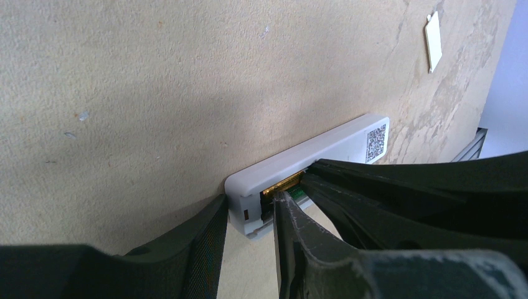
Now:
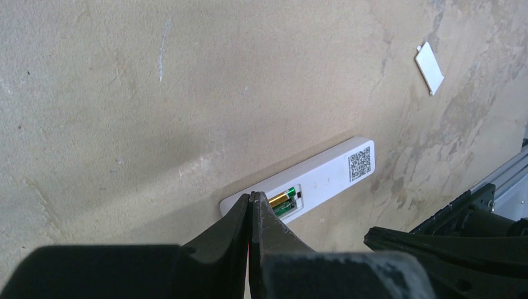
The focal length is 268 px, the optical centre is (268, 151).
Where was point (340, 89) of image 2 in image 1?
[360, 51]
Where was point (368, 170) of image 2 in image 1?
[381, 151]
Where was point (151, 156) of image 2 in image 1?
[134, 113]
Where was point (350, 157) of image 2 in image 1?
[369, 133]
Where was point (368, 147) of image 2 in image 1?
[384, 125]
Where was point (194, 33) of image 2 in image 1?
out of view
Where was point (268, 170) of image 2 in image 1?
[280, 143]
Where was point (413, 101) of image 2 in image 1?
[415, 77]
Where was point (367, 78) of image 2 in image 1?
[384, 42]
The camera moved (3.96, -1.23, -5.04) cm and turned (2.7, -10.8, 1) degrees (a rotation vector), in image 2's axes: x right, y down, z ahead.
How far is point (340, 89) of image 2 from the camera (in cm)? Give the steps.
Same point in image 1: (360, 51)
Lens distortion: small
With the camera's turn undone = (360, 51) rotated by (-2.7, 10.8, -1) degrees = (417, 55)
Parallax in x = 417 - 340 = 77 px
Pixels from centre = 417 - 268 = 149 px
Depth = (focal length * move right - pixels from centre * move ahead) / parallax = (268 * 3.96 - 149 * (-5.04)) / 77 = (1061.28 - (-750.96)) / 77 = 1812.24 / 77 = 23.5 cm
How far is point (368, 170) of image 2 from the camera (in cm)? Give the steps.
Same point in image 1: (381, 151)
Lens distortion: small
With the camera's turn undone = (381, 151) rotated by (-2.7, 10.8, -1) degrees = (447, 162)
Parallax in x = 447 - 368 = 79 px
Pixels from centre = 447 - 268 = 179 px
Depth = (focal length * move right - pixels from centre * move ahead) / parallax = (268 * 3.96 - 179 * (-5.04)) / 79 = (1061.28 - (-902.16)) / 79 = 1963.44 / 79 = 24.9 cm
